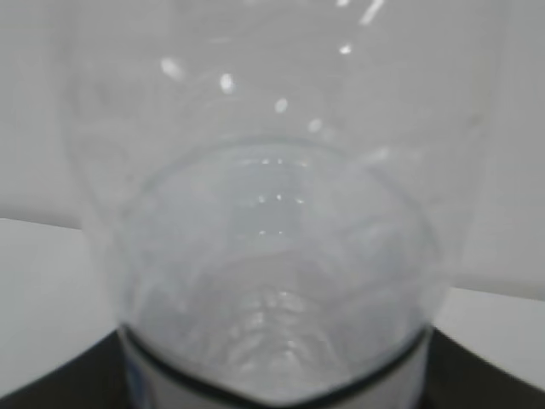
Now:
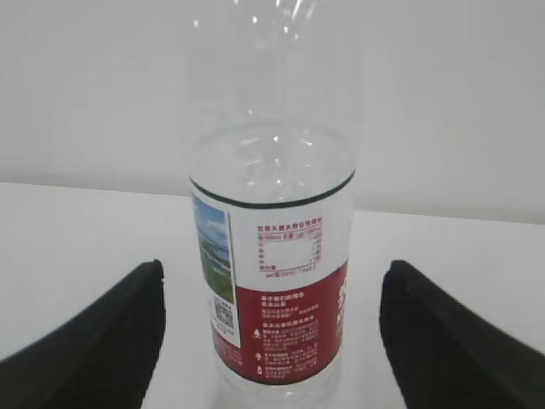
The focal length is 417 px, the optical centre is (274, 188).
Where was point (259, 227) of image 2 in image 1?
out of view
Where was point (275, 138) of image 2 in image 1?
[301, 203]
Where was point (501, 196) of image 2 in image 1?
[530, 273]
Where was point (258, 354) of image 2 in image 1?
out of view
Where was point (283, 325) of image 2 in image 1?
out of view
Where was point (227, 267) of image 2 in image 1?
out of view
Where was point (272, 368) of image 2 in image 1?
out of view
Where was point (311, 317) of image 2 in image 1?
out of view
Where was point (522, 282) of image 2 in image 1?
out of view
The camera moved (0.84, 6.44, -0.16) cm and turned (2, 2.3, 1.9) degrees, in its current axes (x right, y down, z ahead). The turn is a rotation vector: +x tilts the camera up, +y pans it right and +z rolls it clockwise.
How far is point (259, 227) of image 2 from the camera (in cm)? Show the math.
Match in image 1: out of view, so can't triangulate
Depth: about 13.5 cm
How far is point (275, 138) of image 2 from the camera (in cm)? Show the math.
Match in image 1: (301, 203)
Lens distortion: small
With the camera's turn undone = (301, 203) rotated by (-2, -2.3, -1.9) degrees = (285, 217)
Disparity in y = 217 - 138 = 79 px
Pixels from centre = 217 - 188 = 29 px
Depth = (focal length * move down - pixels from centre * move ahead) / disparity = (417 * 6.44 - 29 * (-0.16)) / 79 = (2685.48 - (-4.64)) / 79 = 2690.12 / 79 = 34.1 cm
